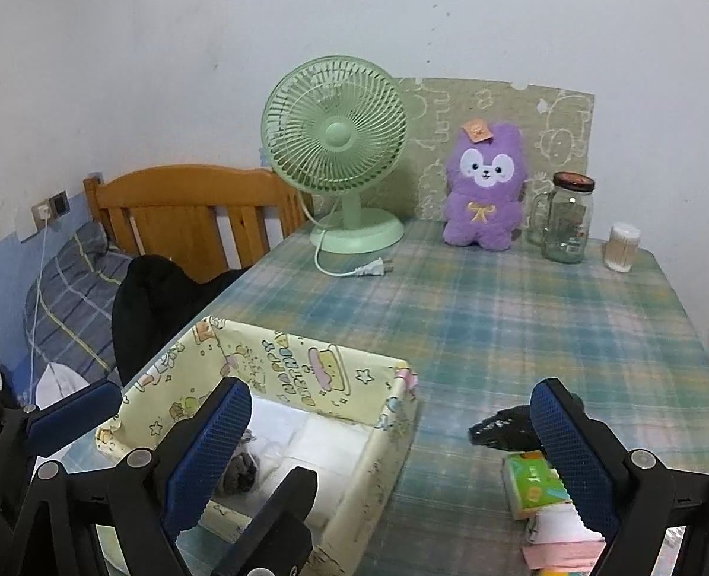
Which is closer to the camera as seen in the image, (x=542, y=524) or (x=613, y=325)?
(x=542, y=524)

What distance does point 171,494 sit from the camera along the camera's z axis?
6.3cm

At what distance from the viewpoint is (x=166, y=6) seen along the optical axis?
0.635 metres

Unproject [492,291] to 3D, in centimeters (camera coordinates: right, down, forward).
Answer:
(19.1, 0.5, 48.4)

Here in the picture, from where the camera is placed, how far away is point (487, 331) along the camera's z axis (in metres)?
0.414

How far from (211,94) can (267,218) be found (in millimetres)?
338

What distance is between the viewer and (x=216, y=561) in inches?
8.22

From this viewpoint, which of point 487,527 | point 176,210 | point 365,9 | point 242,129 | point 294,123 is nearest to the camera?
point 487,527

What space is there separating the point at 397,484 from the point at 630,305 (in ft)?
1.354

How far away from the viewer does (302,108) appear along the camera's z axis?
461 millimetres

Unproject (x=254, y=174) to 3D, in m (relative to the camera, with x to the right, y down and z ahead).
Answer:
(-0.225, -0.250, 0.765)

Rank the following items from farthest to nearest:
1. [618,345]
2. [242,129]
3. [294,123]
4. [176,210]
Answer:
1. [176,210]
2. [242,129]
3. [294,123]
4. [618,345]

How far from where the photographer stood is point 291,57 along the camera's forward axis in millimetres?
627

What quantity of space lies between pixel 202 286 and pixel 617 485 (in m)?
1.060

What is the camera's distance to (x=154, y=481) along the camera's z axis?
6.6 cm

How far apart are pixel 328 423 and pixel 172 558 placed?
25.3cm

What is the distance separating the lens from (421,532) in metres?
0.227

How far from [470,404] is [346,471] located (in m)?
0.144

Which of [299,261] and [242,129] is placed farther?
[242,129]

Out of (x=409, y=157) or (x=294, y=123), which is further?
(x=409, y=157)

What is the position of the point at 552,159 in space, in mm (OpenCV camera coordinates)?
(350, -231, 555)

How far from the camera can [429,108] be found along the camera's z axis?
0.595 m

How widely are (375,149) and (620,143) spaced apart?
0.442 metres
